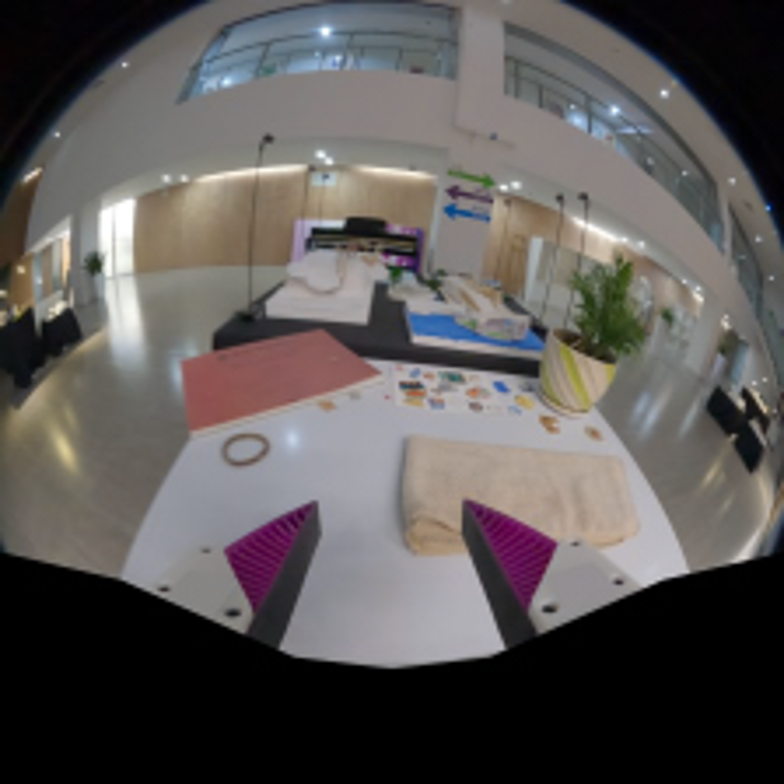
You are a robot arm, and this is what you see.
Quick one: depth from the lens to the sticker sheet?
61.0 cm
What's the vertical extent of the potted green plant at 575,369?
32.7 cm
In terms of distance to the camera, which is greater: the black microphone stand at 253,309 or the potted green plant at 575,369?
the black microphone stand
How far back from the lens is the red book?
55.0 cm
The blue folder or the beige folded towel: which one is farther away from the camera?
the blue folder
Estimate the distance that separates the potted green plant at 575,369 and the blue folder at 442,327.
46.3 cm
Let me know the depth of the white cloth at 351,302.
95.2 cm
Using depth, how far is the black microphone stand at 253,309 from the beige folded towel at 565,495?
95.4 cm
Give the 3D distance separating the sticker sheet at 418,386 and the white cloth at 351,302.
47.5 cm
